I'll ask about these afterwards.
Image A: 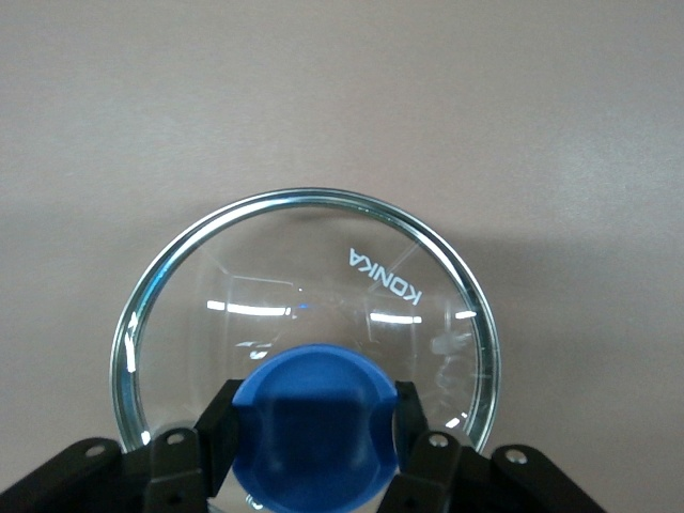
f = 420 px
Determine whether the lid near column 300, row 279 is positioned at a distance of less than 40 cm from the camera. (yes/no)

yes

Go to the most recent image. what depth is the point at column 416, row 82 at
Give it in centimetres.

22.8

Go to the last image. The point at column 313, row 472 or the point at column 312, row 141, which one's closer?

point at column 313, row 472

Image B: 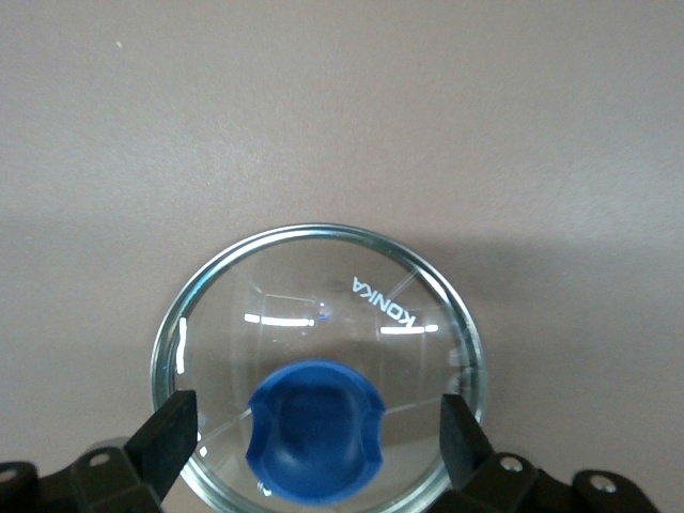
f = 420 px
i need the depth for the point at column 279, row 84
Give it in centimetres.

20.6

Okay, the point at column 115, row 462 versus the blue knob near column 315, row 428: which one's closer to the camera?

point at column 115, row 462

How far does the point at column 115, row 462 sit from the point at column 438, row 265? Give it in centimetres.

16.2

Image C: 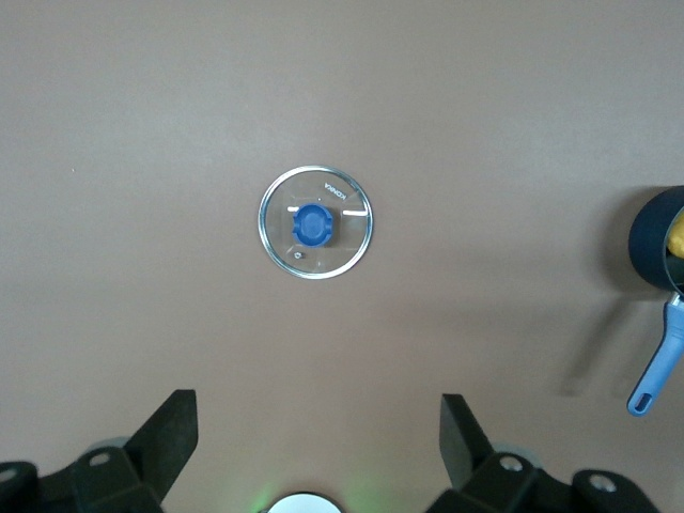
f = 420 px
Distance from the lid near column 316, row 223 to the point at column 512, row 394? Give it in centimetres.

42.0

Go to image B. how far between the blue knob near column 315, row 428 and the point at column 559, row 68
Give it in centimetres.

20.9

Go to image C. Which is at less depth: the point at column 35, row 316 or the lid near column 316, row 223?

lid near column 316, row 223

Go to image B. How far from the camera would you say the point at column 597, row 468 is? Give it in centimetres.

22.8

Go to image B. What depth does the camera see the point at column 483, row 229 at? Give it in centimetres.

21.5

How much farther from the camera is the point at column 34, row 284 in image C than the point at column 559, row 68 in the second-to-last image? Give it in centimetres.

45.4

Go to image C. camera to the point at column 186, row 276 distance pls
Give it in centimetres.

65.3

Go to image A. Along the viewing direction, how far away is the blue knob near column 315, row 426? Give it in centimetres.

13.8

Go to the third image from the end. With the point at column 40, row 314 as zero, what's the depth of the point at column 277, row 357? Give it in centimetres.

-10.0

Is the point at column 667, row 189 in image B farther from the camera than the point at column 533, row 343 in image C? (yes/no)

no

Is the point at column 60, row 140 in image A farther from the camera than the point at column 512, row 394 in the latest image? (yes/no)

no

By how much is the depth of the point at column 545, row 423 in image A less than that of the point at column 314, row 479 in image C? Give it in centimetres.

45.1

